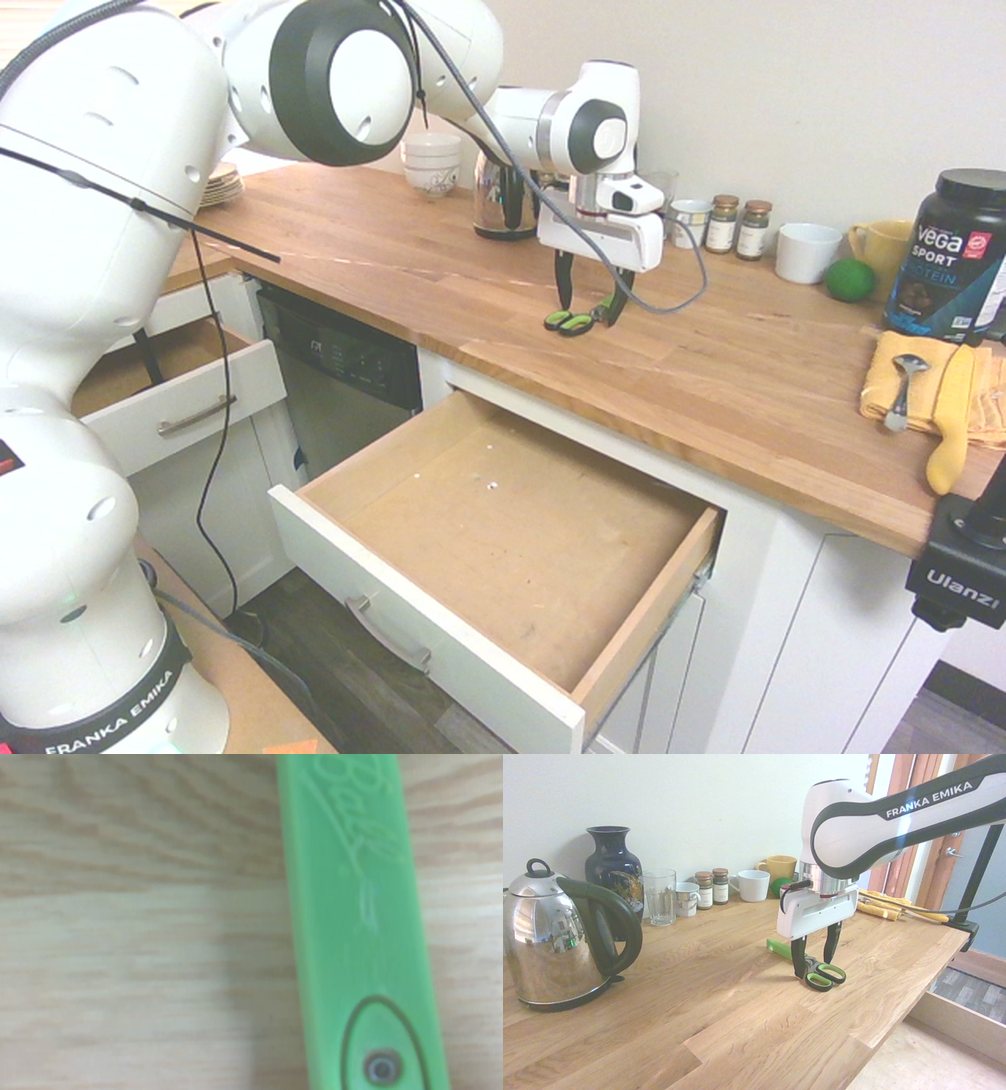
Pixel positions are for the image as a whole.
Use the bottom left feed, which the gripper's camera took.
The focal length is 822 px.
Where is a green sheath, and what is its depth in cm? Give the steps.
Position in the image: (351, 853)
Endpoints: (285, 843), (406, 824)
Size in pixels = √((406 − 285)² + (843 − 824)²) = 122 px
Physical size ≈ 1.8 cm
Distance = focal length × physical size ÷ size in pixels = 822 × 1.8 ÷ 122 = 12.1 cm
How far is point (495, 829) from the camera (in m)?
0.144
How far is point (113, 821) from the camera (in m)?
0.143
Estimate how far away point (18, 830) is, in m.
0.143
